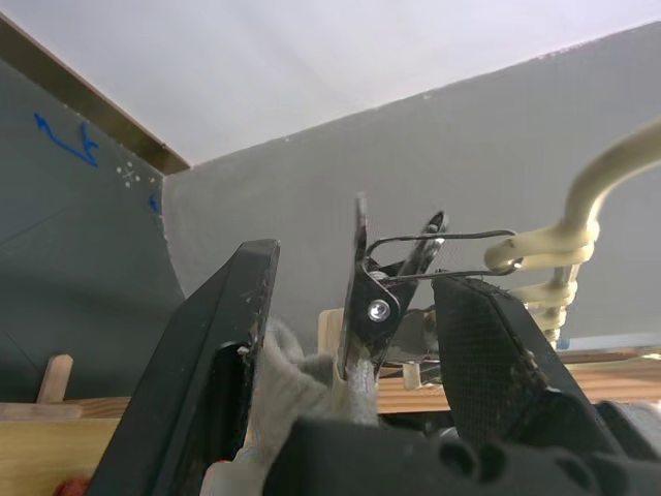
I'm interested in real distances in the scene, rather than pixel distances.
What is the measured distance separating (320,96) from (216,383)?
88.4 centimetres

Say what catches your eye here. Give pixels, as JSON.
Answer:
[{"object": "metal clip", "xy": [375, 301]}]

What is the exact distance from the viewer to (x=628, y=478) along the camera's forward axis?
0.047 metres

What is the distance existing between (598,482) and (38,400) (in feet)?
2.825

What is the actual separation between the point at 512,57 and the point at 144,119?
808 mm

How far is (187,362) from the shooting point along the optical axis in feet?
0.197

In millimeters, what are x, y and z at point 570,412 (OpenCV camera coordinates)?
(36, 24, 60)

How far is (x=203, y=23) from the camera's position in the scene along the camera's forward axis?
0.702m

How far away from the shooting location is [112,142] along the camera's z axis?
3.221ft

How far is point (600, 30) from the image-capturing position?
71.6 centimetres

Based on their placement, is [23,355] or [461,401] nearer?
[461,401]

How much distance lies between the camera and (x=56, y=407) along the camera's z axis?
63.6cm

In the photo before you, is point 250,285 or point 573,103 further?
point 573,103

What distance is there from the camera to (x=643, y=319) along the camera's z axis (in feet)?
1.975

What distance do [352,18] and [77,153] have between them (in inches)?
25.42

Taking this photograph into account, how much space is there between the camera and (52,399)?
68.6 centimetres

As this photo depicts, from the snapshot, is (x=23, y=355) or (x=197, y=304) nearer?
(x=197, y=304)

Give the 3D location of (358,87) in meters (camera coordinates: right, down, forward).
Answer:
(0.064, -0.344, 0.852)
